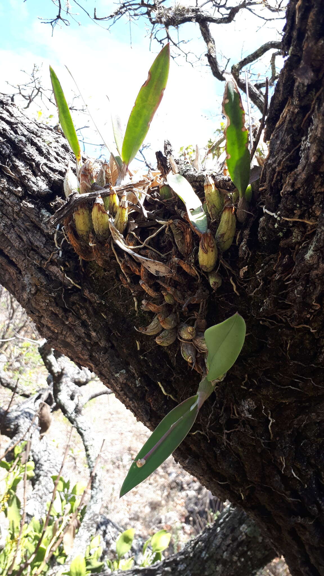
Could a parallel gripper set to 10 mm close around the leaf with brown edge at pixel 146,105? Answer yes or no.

No

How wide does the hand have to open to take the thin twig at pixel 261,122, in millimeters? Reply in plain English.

Roughly 3 mm.

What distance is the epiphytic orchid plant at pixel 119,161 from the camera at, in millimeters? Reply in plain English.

Looks like 419 mm.

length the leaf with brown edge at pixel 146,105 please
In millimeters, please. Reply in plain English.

It measures roughly 128 mm.

